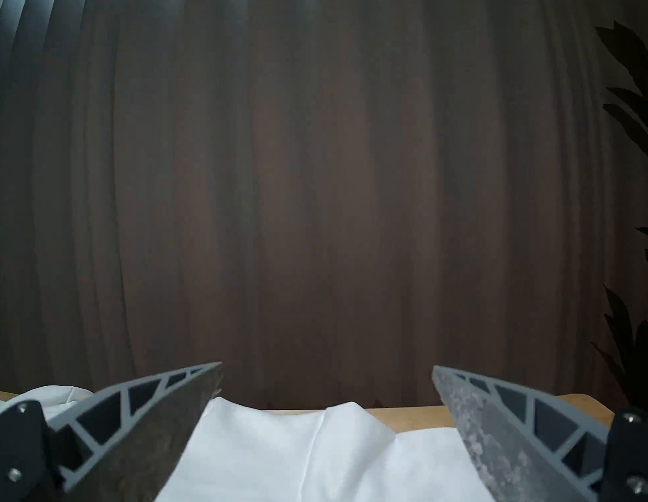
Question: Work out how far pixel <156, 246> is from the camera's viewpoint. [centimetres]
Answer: 101.1 cm

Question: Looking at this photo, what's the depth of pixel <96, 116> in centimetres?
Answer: 98.5 cm

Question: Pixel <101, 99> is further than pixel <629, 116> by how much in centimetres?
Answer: 26.5 cm

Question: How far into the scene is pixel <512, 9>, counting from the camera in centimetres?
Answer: 89.0 cm

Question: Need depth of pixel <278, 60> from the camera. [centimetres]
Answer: 98.1 cm

